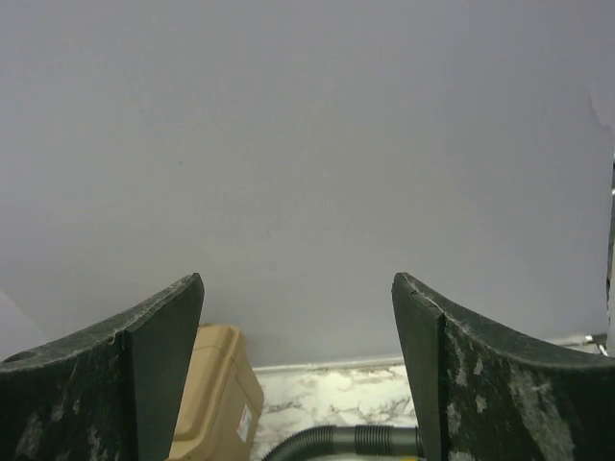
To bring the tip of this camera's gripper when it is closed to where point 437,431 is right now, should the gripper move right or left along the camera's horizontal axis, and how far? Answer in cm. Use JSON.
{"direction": "right", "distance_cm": 3.8}

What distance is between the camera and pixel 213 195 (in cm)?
64.9

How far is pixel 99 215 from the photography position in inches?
27.84

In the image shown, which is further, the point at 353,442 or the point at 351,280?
the point at 351,280

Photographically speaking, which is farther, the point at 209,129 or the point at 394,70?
the point at 209,129

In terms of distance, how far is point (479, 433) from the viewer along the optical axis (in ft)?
0.242

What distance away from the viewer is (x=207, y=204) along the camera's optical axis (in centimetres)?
66.1

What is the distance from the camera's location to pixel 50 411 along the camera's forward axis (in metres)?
0.063

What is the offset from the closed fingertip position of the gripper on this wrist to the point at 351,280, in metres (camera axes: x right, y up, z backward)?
(0.082, -0.069, -0.554)

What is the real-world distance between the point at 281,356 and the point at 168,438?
2.477 feet

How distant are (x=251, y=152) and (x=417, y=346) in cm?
52.6

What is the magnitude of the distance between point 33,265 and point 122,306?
206 mm

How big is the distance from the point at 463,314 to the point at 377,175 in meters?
0.507

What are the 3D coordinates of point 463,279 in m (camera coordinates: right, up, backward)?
(0.272, -0.083, -0.667)

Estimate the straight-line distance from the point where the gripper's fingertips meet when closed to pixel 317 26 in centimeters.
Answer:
45.0

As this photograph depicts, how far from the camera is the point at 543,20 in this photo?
456mm

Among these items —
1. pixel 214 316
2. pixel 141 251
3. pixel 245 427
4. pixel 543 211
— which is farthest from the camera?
pixel 214 316

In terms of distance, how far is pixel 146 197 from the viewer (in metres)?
0.670

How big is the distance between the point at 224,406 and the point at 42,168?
20.75 inches

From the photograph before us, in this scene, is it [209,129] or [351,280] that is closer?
[209,129]

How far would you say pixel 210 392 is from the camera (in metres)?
0.579

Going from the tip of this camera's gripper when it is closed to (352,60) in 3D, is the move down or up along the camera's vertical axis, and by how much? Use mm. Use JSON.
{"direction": "up", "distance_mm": 253}

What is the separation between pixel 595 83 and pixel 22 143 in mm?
888

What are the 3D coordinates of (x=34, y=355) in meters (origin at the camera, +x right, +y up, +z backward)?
(-0.055, -0.024, -0.074)

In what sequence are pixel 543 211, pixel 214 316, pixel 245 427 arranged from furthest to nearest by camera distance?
pixel 214 316 → pixel 245 427 → pixel 543 211

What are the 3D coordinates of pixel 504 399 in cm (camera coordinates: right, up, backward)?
(3.3, -2.8, -6.3)

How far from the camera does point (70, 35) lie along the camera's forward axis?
54.2 cm
